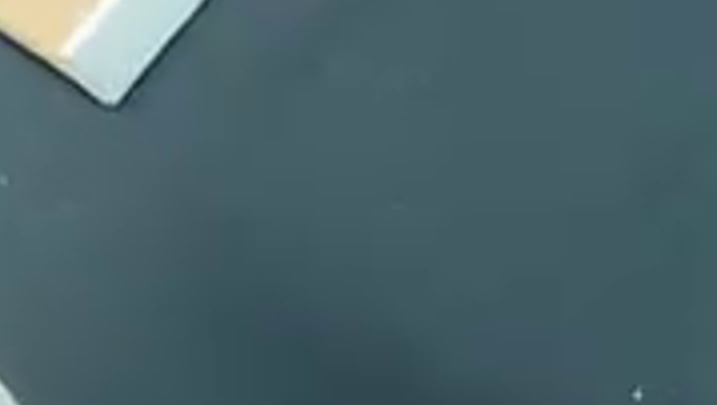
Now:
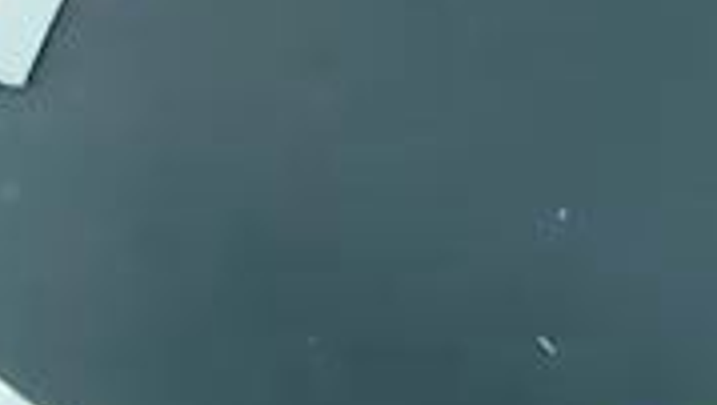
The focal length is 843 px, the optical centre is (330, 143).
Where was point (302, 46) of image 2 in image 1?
[417, 150]
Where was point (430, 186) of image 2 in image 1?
[513, 332]
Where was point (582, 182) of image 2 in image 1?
[666, 367]
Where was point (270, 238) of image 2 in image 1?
[334, 339]
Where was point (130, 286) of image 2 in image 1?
[174, 344]
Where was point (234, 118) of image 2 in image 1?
[328, 204]
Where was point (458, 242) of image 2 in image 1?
[526, 396]
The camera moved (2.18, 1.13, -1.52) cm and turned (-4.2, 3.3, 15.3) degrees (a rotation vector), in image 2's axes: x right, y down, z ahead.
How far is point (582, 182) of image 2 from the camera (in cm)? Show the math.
Same point in image 1: (666, 367)
Lens distortion: too large to triangulate
Depth by eye: about 27.4 cm
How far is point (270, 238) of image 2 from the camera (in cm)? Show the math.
Same point in image 1: (334, 339)
Lens distortion: small
With the camera's turn undone = (334, 339) rotated by (4.2, -3.3, -15.3) degrees = (329, 274)
Parallax in x = 329 - 270 = 59 px
Pixels from centre = 329 - 330 = -1 px
Depth = (focal length * move right - pixels from centre * move ahead) / parallax = (843 * 2.18 - (-1) * (-1.52)) / 59 = (1837.74 - 1.52) / 59 = 1836.22 / 59 = 31.1 cm
